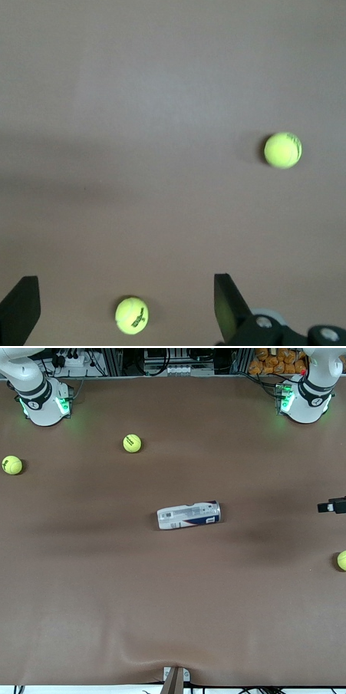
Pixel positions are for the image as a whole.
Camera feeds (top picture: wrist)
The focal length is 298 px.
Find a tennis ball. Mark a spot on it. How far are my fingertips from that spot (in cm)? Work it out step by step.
Where the fingertips would meet: at (127, 279), depth ≈ 16.4 cm
Tennis ball: at (131, 316), depth ≈ 59.1 cm
Ahead = object depth - fingertip depth = 59.1 - 16.4 = 42.7 cm
Right of the fingertips ≈ -1.9 cm
Down from the fingertips ≈ 23.2 cm
Straight-line distance = √(ahead² + right² + down²) = √(42.7² + (-1.9)² + 23.2²) = 48.6 cm
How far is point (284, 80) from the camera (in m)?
0.586
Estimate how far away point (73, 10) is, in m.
0.535
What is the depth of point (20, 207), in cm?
59.3
